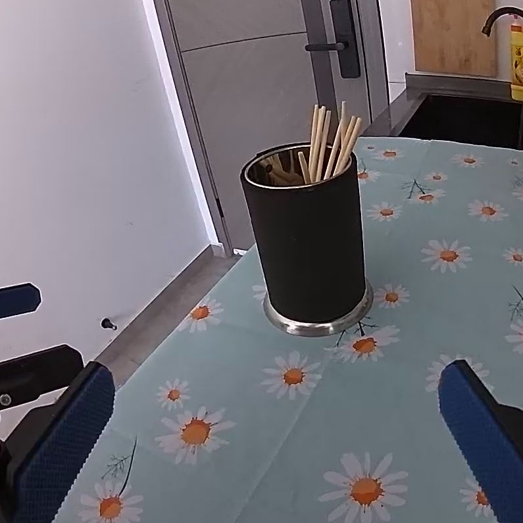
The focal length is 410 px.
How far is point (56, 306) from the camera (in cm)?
140.0
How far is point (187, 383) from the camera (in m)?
0.38
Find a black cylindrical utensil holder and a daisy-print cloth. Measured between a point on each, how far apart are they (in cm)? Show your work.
Black cylindrical utensil holder: at (305, 226), depth ≈ 34.4 cm
Daisy-print cloth: at (276, 499), depth ≈ 26.9 cm
Gap in the image plane ≈ 21.2 cm
Depth gap = 34.4 - 26.9 = 7.5 cm
Total distance = sqrt(gap in the image plane^2 + depth gap^2) = sqrt(21.2^2 + 7.5^2) = 22.5 cm
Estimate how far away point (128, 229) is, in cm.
166.1
